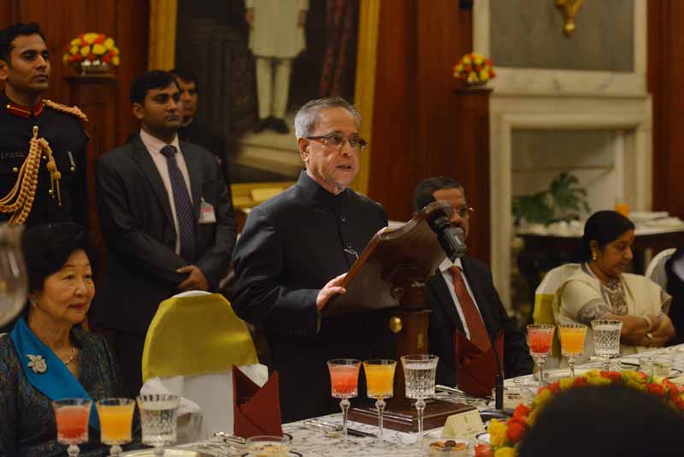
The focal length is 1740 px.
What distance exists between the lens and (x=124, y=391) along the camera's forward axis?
196 inches

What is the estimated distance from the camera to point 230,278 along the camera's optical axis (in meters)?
8.58

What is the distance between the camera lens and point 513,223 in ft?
44.1

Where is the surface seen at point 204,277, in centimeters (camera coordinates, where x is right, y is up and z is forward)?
(-59, -21, 746)

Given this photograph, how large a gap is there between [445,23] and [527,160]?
282 centimetres

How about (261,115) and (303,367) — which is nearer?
(303,367)

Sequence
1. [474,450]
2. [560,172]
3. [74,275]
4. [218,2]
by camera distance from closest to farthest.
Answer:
[474,450] < [74,275] < [218,2] < [560,172]

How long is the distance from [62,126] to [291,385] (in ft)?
7.37

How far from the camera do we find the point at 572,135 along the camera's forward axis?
14384 millimetres

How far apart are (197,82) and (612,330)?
4.31 m

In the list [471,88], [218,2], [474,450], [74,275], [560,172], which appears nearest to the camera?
[474,450]

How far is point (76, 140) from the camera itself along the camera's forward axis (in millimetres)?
7192

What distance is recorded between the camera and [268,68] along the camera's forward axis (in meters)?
9.94

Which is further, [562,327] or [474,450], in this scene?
[562,327]

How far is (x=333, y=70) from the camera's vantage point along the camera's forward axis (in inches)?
412

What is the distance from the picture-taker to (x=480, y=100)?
11.5m

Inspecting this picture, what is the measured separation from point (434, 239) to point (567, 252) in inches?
296

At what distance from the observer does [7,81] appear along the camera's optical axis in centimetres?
693

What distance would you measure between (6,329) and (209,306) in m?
0.73

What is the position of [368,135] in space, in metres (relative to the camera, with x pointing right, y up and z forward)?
(0.16, 0.57, 10.71)

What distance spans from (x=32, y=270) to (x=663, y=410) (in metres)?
3.34

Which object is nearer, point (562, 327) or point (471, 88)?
point (562, 327)

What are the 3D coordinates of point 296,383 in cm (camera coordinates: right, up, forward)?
(-14, -47, 531)
